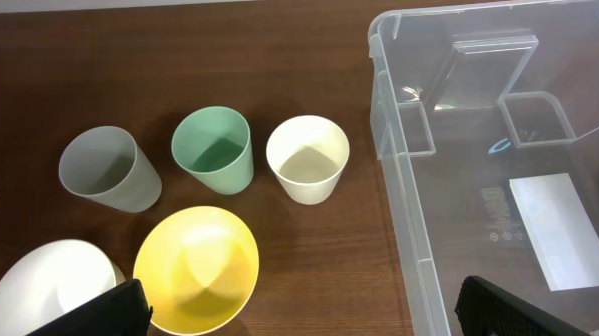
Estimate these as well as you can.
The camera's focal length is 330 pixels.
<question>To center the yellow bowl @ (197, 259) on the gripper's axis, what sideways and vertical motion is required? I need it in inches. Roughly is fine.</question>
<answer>5 inches left, then 6 inches down.</answer>
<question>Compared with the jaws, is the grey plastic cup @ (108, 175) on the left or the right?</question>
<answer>Left.</answer>
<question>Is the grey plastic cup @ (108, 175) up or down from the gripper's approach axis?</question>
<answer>Down.</answer>
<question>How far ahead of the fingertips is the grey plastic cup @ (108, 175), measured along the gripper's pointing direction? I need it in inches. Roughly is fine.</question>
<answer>10 inches.</answer>
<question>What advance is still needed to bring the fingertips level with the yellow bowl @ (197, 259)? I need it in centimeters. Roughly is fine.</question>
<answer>21 centimeters.</answer>
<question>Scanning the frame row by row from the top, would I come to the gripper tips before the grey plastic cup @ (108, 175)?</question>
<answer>No.</answer>
